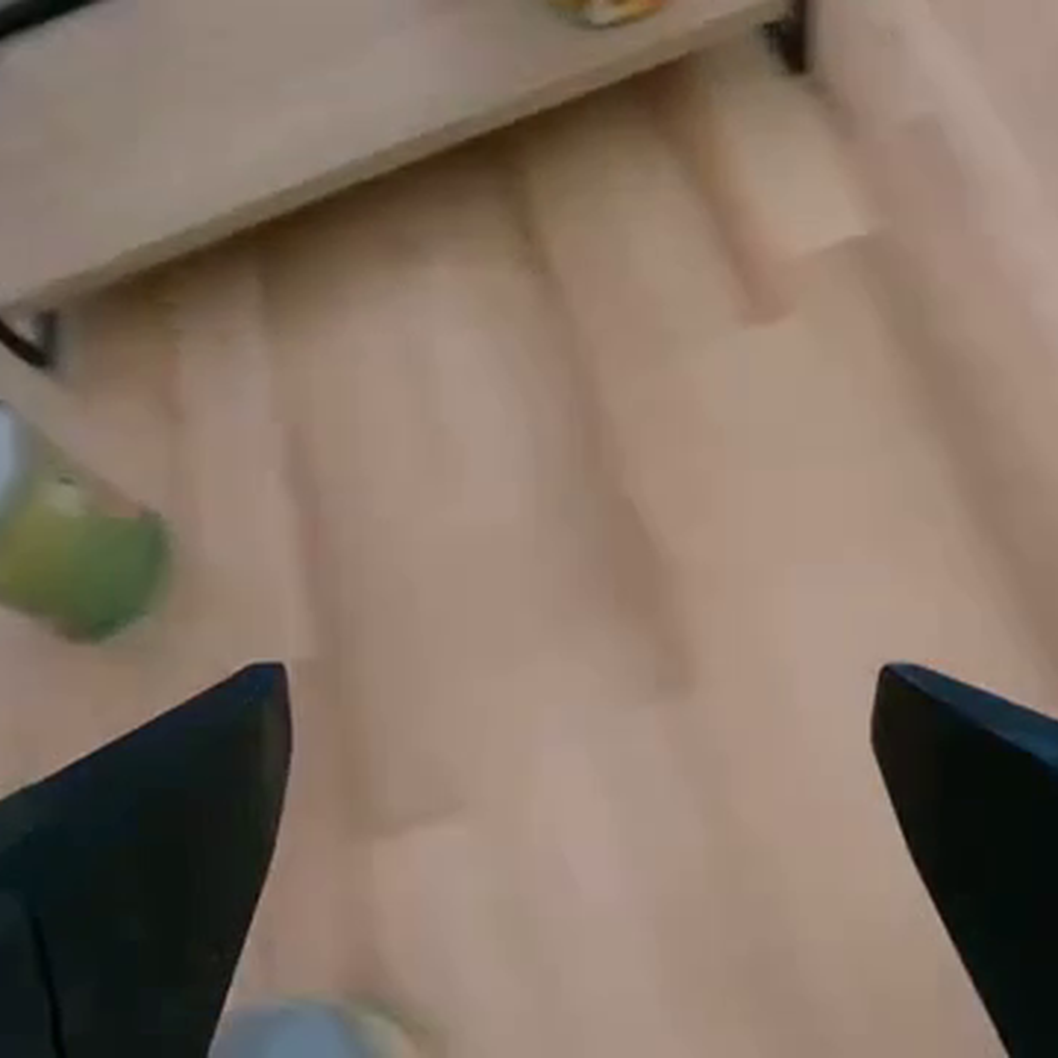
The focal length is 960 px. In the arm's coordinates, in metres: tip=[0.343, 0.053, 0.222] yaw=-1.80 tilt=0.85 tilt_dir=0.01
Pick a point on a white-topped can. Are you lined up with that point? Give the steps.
White-topped can: pixel (16, 527)
Where the gripper would land if lowered straight down: (723, 901)
Gap right in the picture ≈ -0.232 m
Gap up in the picture ≈ 0.123 m
Picture right, in the arm's axes = (cos(yaw), sin(yaw)) = (cos(-1.80), sin(-1.80)) = (-0.227, -0.974)
Picture up, in the arm's axes = (-sin(yaw), cos(yaw)) = (0.974, -0.227)
Move = gap right · picture right + gap up · picture up = -0.232 · (-0.227, -0.974) + 0.123 · (0.974, -0.227) = (0.172, 0.198) m
Goal = tip + move = (0.343, 0.053) + (0.172, 0.198) = (0.515, 0.251) m
Distance to move = √(0.172² + 0.198²) = 0.262 m
Lined up (within 0.02 m)? 0.262 ≥ 0.02, so no
